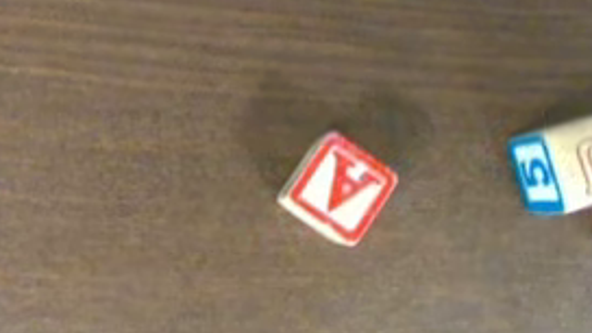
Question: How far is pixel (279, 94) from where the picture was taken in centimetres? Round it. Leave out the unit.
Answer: 28

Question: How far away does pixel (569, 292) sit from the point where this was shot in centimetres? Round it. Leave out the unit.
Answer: 29

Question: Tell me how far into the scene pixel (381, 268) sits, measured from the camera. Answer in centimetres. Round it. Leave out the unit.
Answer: 28

